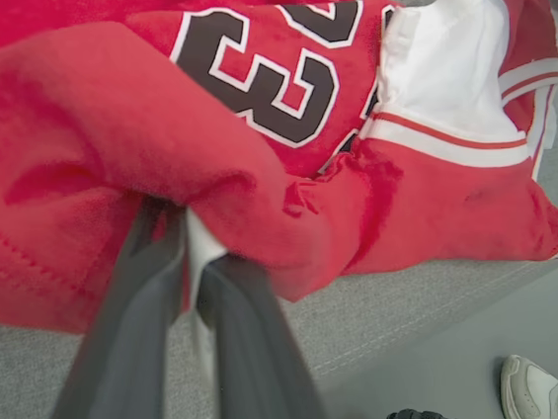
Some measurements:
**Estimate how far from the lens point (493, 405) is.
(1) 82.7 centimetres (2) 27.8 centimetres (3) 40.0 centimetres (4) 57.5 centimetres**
1

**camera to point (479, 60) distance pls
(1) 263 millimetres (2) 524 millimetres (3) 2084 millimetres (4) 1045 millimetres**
1

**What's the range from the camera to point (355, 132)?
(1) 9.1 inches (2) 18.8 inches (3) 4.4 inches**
1

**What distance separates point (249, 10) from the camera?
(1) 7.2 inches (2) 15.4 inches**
1

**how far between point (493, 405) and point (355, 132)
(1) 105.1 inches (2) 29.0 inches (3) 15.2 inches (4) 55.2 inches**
2

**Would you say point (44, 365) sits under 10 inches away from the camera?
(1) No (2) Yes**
2

